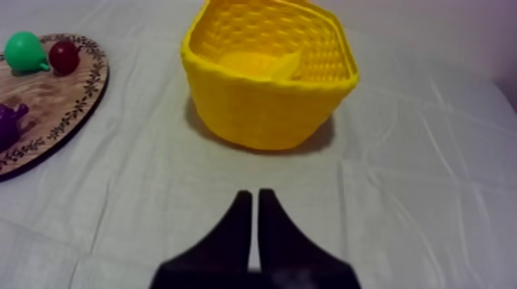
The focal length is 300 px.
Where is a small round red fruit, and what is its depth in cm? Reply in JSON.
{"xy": [63, 54], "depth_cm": 33.5}
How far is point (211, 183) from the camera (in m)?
0.295
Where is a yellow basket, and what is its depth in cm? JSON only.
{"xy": [262, 107], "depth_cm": 27.1}
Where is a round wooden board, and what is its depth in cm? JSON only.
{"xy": [61, 97], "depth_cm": 32.6}
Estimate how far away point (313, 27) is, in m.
0.401
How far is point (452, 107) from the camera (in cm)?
49.2
